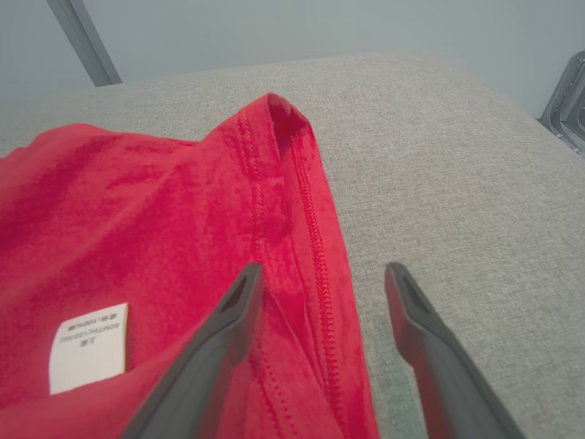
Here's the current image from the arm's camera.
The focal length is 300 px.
What's the distance from my viewpoint to the point at x=233, y=209 (centimetres)? Answer in a sentence. Answer: The photo places the point at x=233, y=209 at a depth of 14.5 cm.
What depth does the camera see the red hem @ x=319, y=256 at (centimetres)? Answer in a sentence. Answer: From the lens, the red hem @ x=319, y=256 is about 13.4 cm away.
Compare the depth of the point at x=94, y=315 and the point at x=220, y=38. Which is farther? Answer in a sentence. Answer: As for the point at x=94, y=315 and the point at x=220, y=38, the farther away is the point at x=220, y=38.
